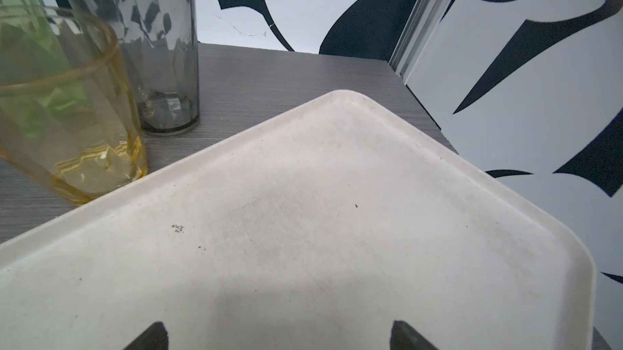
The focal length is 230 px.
Q: Gripper aimed at the tray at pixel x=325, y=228, within 1 centimeter? (Y/N)
A: N
Q: Measure how far the colourless tumbler at pixel x=150, y=20 is from the gripper's fingertips. [centimeters] Just the number.
A: 19.2
